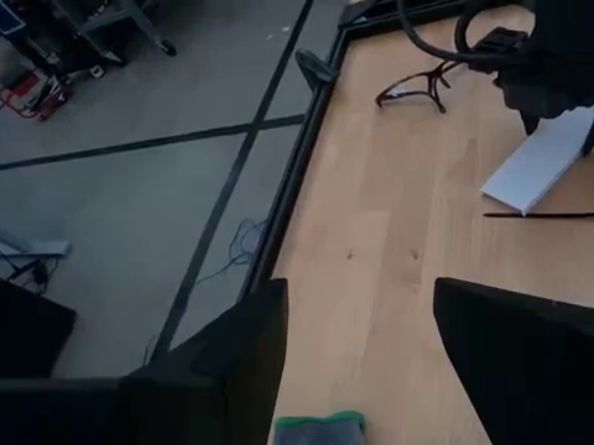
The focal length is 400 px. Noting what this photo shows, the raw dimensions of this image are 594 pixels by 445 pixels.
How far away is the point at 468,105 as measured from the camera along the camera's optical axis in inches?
18.36

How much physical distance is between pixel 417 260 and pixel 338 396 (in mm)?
147

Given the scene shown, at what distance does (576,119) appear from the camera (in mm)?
380

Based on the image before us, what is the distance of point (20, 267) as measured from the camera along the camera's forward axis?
7.608 ft

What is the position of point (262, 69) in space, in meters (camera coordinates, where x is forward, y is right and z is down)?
(2.490, -0.205, -0.939)

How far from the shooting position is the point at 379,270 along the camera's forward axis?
399mm

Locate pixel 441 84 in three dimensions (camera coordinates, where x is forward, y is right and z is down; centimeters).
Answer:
(50.5, 18.7, -17.9)

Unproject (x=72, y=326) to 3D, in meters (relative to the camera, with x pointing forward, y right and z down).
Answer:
(1.874, -1.006, 0.471)

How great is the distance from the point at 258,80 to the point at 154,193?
2.955ft

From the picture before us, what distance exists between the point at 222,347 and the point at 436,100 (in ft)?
1.59

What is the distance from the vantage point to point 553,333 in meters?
0.06

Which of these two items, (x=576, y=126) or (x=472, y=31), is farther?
(x=472, y=31)

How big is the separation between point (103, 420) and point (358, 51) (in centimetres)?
67.2

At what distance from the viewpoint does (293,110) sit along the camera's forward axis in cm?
211.0

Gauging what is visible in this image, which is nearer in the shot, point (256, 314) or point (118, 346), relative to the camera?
point (256, 314)

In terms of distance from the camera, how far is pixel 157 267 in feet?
6.14

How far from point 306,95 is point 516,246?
1.92 m

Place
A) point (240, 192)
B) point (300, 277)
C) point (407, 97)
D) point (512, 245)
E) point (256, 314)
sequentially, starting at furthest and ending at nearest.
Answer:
point (240, 192)
point (407, 97)
point (300, 277)
point (512, 245)
point (256, 314)

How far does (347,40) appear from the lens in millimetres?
647

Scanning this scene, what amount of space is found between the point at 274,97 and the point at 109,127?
1368 millimetres

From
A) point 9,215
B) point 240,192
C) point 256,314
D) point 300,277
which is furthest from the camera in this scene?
point 9,215

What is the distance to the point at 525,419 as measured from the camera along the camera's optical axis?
0.230 ft

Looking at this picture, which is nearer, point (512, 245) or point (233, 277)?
point (512, 245)
